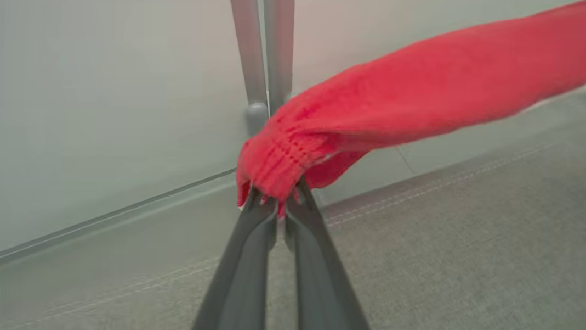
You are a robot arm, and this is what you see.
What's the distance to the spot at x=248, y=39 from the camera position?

0.333 m

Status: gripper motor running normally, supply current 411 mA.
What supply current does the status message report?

The status message reports a supply current of 411 mA.

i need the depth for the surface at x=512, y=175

0.238 m

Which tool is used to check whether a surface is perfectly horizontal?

A spirit level.

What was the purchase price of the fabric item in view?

The purchase price cannot be determined from the photo.

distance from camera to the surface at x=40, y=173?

0.365 m

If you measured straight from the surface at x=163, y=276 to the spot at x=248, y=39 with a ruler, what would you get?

0.285 m

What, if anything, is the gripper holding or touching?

The gripper is holding the gathered end of a piece of red fabric.

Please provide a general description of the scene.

Two dark gripper fingers extend from the bottom of the view towards a piece of red fabric that stretches off to the right. Beneath it is a grey surface with lines of pale stitching, and behind it are pale, smooth panels with a grey vertical strip between them.

